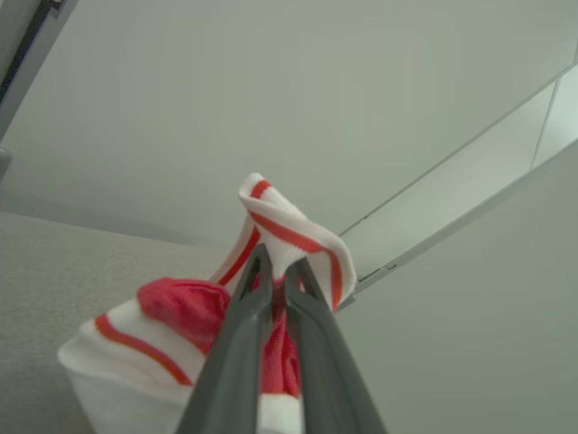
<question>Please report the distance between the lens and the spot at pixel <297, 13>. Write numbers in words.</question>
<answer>Fifty-four centimetres.</answer>
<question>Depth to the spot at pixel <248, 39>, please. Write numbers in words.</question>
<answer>Fifty-three centimetres.</answer>
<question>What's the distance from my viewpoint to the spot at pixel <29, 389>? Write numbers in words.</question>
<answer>Twenty-two centimetres.</answer>
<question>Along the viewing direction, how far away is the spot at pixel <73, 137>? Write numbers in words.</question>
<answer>Fifty-two centimetres.</answer>
